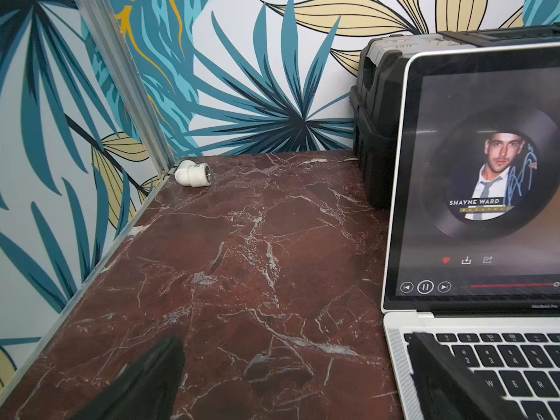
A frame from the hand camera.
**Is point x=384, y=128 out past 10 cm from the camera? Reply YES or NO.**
YES

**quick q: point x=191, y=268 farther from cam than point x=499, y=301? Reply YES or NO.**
YES

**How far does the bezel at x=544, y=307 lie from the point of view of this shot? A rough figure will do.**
21 cm

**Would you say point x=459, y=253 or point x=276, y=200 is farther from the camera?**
Point x=276, y=200

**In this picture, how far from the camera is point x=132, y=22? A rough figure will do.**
41 cm

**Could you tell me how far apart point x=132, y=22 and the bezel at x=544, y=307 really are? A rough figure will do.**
65 cm

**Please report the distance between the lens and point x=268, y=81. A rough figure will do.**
44 cm

